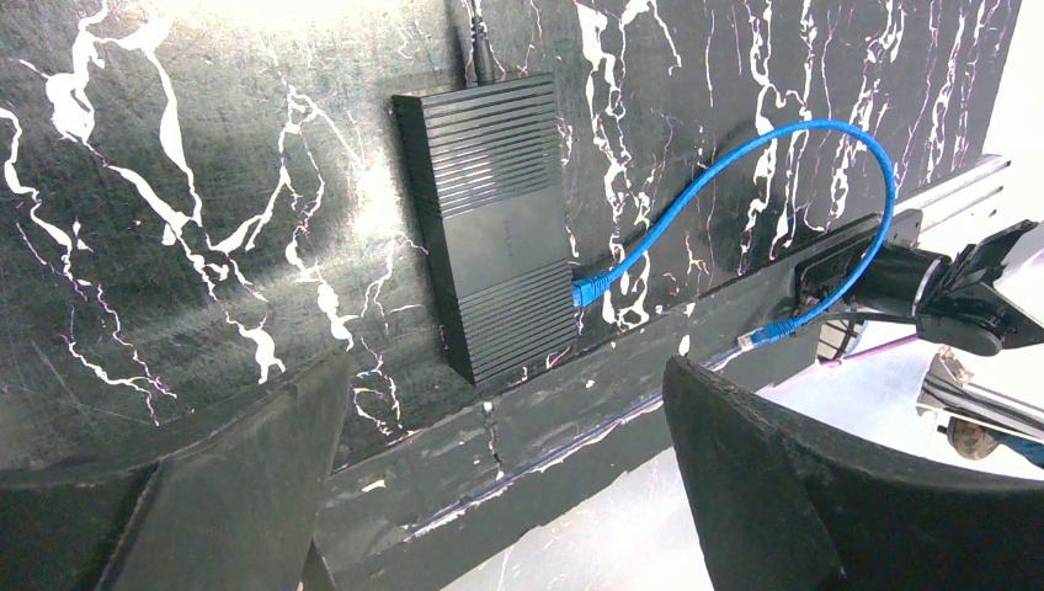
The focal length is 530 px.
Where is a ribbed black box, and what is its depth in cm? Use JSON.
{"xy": [480, 132], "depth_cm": 22.5}
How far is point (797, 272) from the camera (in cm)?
44.6
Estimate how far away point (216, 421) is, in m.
0.093
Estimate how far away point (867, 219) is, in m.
0.485
